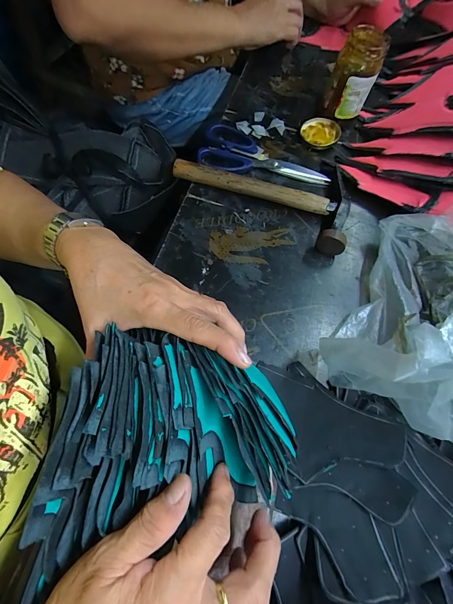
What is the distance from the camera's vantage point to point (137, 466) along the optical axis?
17.2cm

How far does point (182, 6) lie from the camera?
16.47 inches

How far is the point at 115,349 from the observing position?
0.206m

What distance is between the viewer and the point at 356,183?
0.408 metres

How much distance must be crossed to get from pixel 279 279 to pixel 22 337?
10.36 inches

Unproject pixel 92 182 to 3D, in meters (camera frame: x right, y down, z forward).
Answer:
(-0.210, -0.188, 0.465)

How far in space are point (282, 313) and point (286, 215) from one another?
141 millimetres

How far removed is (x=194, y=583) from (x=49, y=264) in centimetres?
27.7

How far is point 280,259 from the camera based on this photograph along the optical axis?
37.2cm

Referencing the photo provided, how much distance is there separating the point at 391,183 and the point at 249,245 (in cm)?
21.0

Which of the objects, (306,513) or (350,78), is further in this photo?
(350,78)

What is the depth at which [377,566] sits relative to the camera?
0.720 ft

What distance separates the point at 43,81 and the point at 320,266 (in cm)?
170.3

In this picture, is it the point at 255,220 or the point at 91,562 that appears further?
the point at 255,220

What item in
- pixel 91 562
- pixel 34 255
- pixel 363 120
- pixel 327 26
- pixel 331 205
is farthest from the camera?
pixel 327 26

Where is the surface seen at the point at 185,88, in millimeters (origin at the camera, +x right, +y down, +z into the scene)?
(-80, -417, 580)

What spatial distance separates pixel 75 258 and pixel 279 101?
1.415 ft

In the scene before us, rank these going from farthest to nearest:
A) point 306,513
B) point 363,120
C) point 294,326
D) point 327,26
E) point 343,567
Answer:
point 327,26, point 363,120, point 294,326, point 306,513, point 343,567

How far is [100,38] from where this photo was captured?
392 mm

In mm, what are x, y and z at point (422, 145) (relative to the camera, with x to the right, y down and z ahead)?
(248, -198, 376)

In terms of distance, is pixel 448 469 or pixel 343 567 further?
pixel 448 469

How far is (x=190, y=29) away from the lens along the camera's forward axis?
42.8cm

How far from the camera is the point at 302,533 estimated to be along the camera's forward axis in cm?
25.0
